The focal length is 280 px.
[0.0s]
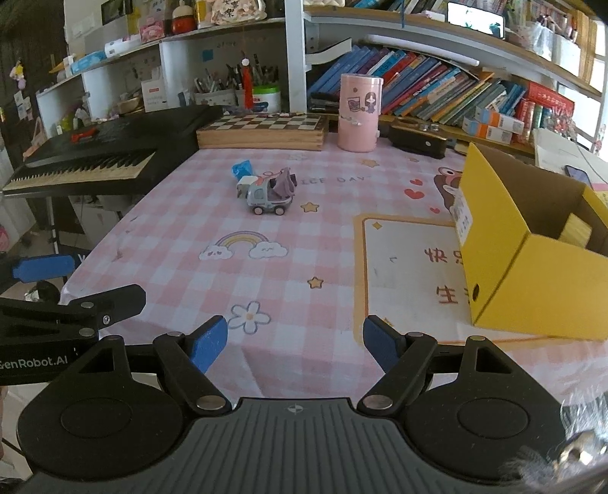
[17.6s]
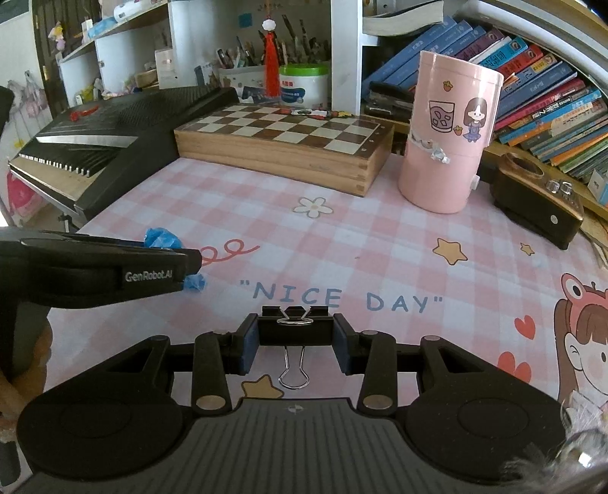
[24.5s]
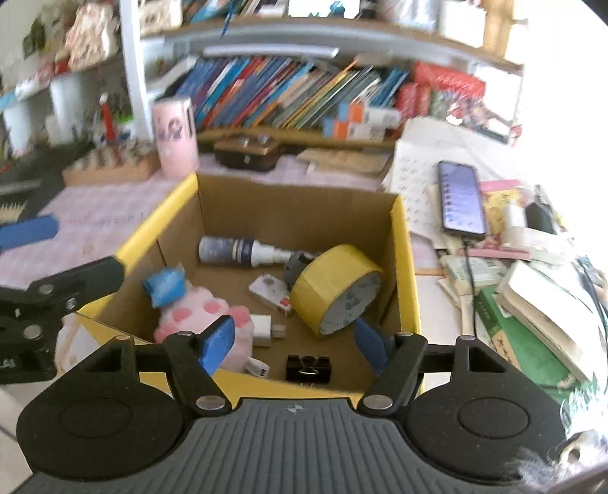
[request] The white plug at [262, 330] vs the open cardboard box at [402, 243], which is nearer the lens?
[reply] The open cardboard box.
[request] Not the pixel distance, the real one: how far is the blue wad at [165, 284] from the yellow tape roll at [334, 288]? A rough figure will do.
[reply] About 6 inches.
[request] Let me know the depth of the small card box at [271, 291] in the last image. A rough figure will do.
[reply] About 12 inches.
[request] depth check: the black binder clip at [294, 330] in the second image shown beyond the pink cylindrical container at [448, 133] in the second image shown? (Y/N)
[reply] N.
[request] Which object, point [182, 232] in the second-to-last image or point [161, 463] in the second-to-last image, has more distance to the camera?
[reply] Point [182, 232] in the second-to-last image.
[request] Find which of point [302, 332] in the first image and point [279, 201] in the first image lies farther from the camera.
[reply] Point [279, 201] in the first image.
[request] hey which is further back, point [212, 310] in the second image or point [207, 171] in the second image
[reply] Point [207, 171] in the second image.
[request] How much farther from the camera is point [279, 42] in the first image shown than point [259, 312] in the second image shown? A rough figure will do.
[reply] 22 inches.
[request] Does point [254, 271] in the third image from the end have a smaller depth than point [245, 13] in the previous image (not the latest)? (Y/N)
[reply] Y.
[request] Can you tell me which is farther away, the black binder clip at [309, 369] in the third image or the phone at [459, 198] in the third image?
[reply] The phone.
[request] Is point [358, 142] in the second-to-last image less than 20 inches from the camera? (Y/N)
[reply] Y.
